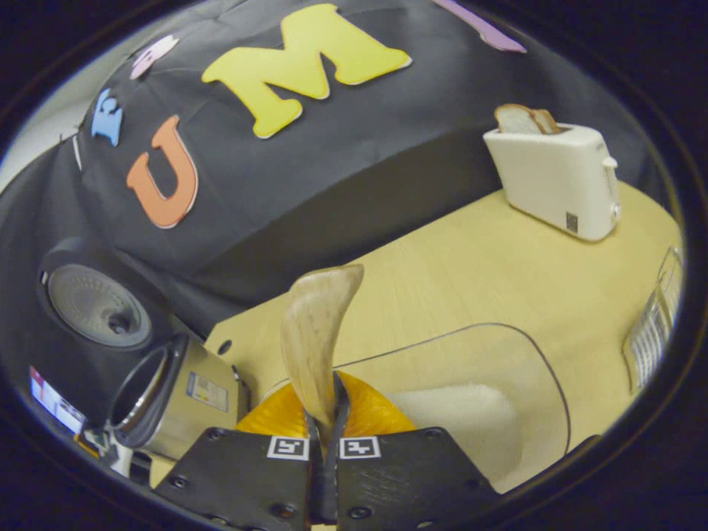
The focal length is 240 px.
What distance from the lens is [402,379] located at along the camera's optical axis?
243mm

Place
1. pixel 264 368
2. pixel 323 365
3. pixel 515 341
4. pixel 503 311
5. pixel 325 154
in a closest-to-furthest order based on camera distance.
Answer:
pixel 323 365, pixel 515 341, pixel 503 311, pixel 264 368, pixel 325 154

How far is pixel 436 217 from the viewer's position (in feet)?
1.673

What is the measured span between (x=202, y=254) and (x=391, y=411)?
0.718m

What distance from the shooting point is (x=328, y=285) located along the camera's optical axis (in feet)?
0.299

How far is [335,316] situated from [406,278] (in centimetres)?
32.0

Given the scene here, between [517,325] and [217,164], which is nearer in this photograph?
[517,325]

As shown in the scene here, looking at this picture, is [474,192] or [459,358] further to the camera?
[474,192]

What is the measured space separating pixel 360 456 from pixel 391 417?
0.114 feet

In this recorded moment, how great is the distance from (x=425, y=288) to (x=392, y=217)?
229 mm

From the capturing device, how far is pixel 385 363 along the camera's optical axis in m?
0.276

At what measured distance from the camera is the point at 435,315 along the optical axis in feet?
0.994

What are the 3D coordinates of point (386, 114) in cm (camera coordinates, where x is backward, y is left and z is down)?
(-37.9, -7.3, -32.9)

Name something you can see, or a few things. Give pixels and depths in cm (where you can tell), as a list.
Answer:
- white toaster (555, 177)
- wooden spoon (316, 332): 8.8 cm
- cooker (179, 398)
- rice (459, 420): 16.1 cm

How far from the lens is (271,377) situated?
335 mm

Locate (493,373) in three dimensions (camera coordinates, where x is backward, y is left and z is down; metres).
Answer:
(-0.190, -0.145, 0.115)

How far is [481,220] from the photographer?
0.412 metres

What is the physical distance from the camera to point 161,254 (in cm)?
63.8
